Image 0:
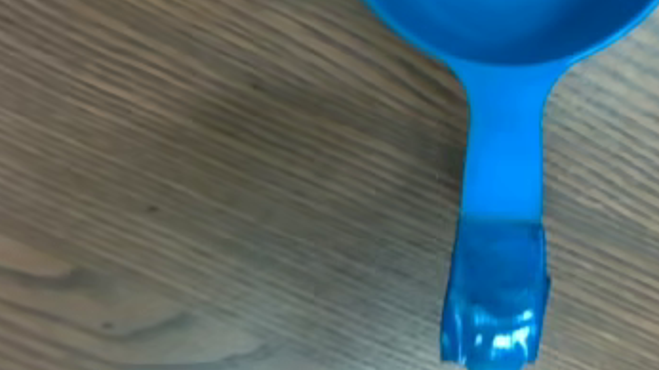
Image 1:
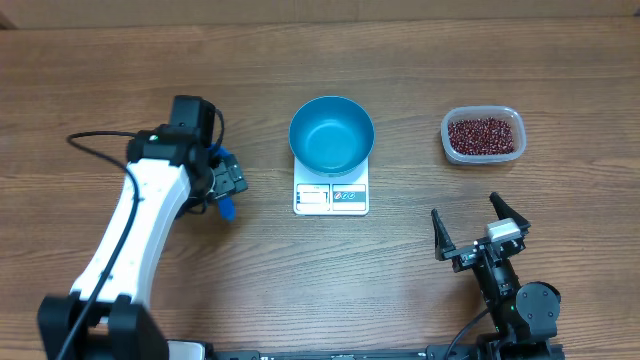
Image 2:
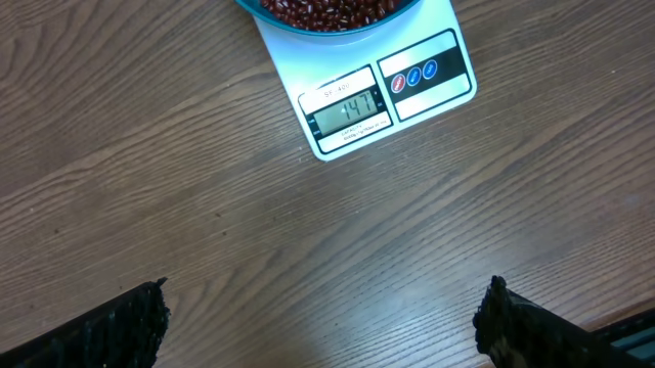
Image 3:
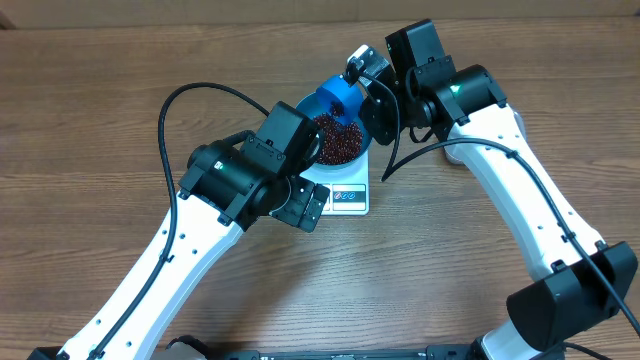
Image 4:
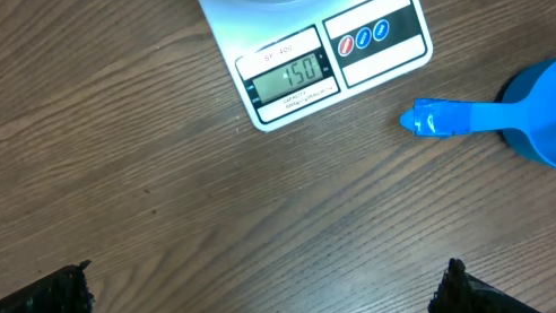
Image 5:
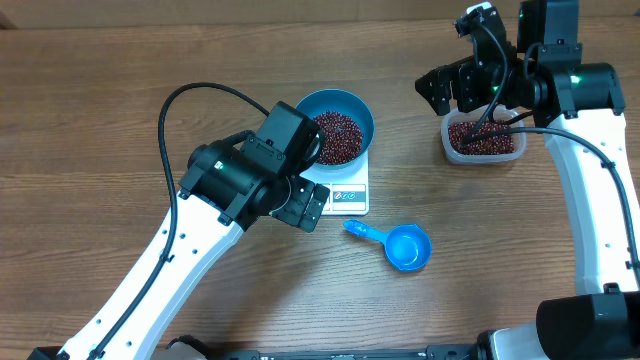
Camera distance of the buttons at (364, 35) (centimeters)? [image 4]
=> 28.3 centimetres or so.
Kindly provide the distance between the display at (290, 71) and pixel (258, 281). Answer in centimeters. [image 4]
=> It's about 18.5 centimetres.
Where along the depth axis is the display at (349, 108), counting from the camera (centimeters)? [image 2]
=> Close to 28.8 centimetres.
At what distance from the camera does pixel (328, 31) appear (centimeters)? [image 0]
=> Around 19.3 centimetres.
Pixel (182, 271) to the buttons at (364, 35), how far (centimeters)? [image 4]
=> About 25.2 centimetres apart.
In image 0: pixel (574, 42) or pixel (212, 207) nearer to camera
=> It looks like pixel (574, 42) is nearer.
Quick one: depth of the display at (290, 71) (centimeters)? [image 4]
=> It's 28.9 centimetres away.
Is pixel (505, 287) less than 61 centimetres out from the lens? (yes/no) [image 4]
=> yes
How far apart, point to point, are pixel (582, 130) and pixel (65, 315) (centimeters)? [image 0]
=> Best guess: 18.9 centimetres.
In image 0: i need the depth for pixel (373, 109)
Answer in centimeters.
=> It's 19.6 centimetres away.
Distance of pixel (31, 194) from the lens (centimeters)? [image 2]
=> Roughly 32.5 centimetres.
